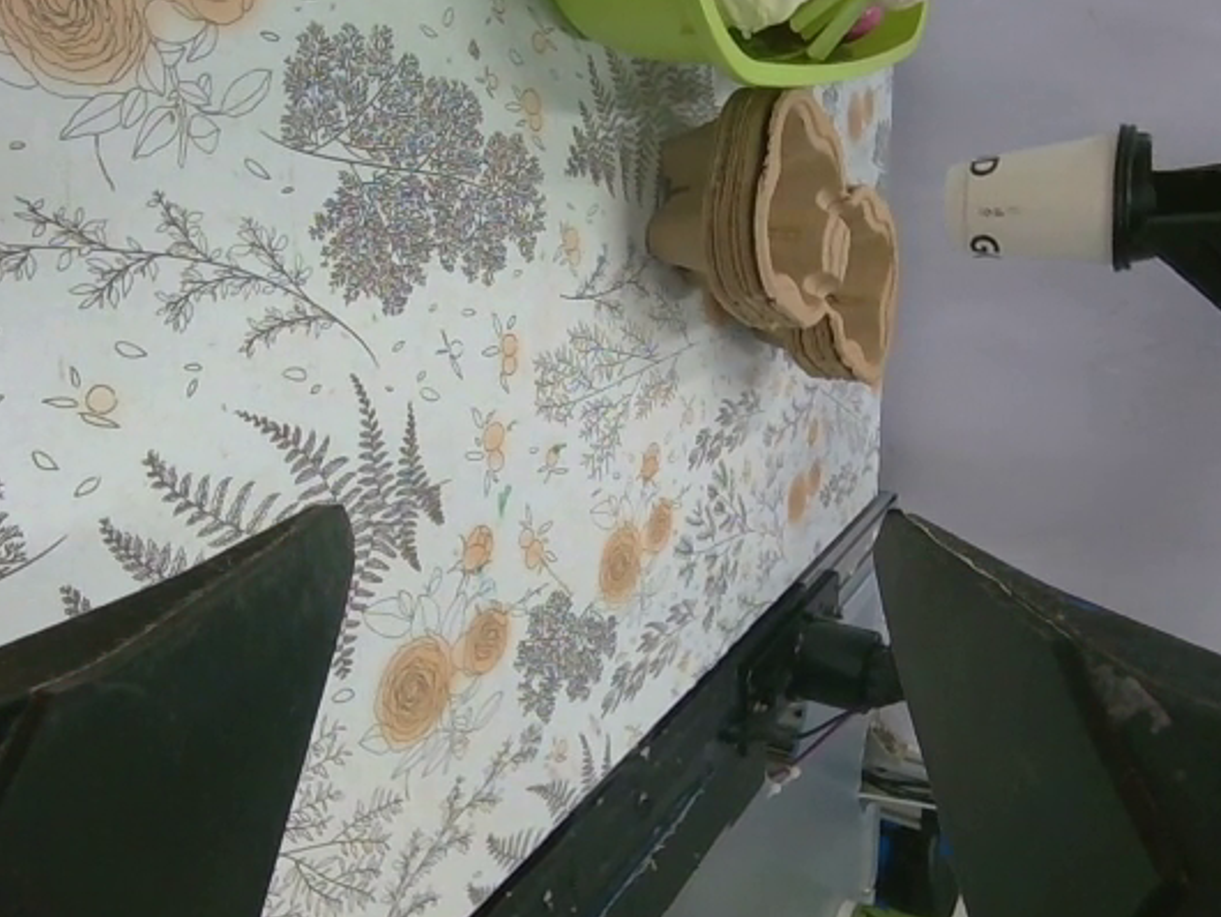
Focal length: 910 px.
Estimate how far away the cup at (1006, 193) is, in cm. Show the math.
Actual span ≈ 9.9 cm
Endpoints: (947, 190), (1115, 199)
Span in pixels = √((1115 - 947)² + (199 - 190)²) = 168 px
Distance from the camera = focal length · actual span / span in pixels = 910 · 9.9 / 168 = 53.6 cm
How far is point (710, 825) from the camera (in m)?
0.592
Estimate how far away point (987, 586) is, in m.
0.108
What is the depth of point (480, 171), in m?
0.332
